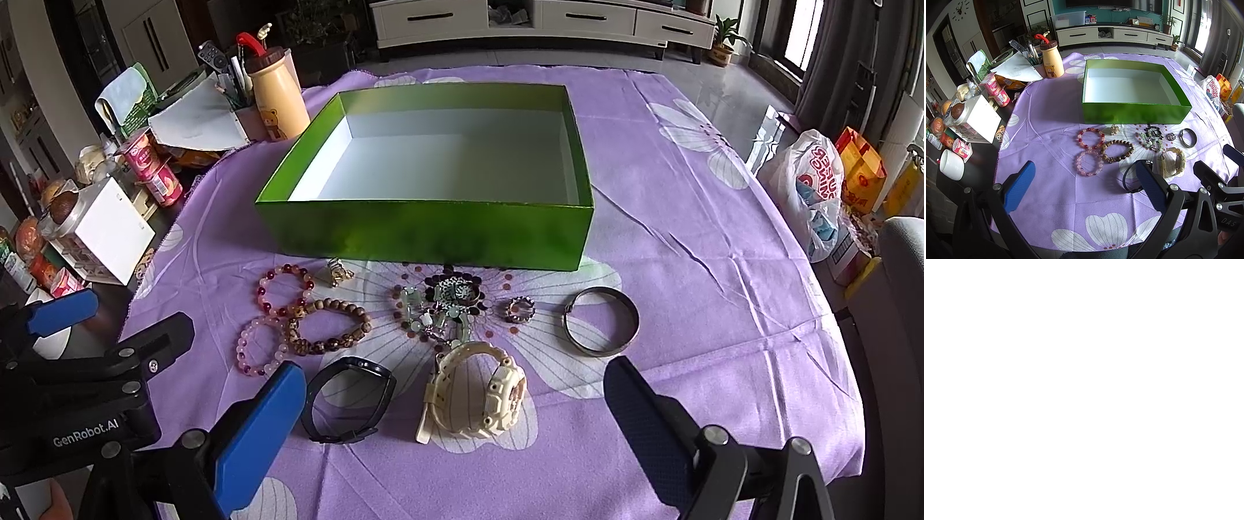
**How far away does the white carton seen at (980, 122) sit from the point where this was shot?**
24.8 cm

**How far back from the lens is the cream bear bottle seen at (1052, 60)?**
37.5 cm

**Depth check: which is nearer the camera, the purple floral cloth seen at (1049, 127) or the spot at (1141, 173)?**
The spot at (1141, 173)

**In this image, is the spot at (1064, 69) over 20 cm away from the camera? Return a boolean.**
True

